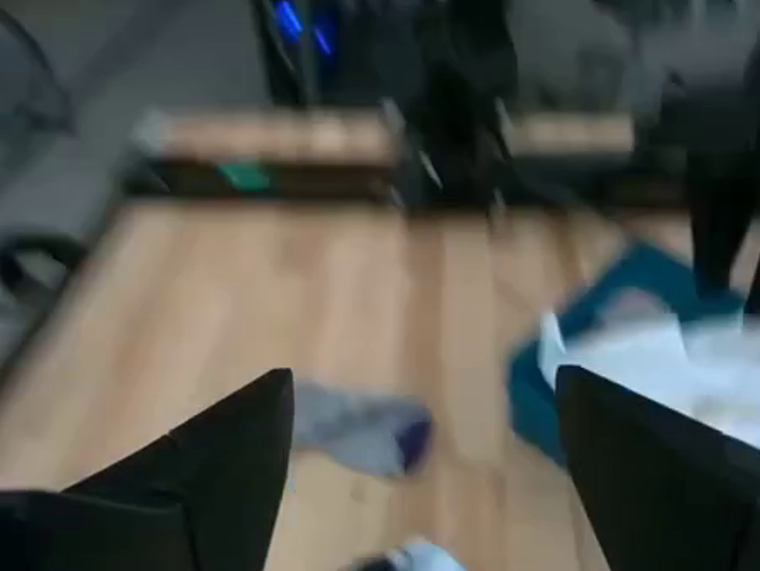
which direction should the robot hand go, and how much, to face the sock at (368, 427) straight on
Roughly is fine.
2 centimetres to the left; 17 centimetres down.
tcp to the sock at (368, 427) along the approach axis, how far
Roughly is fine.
About 25 centimetres.
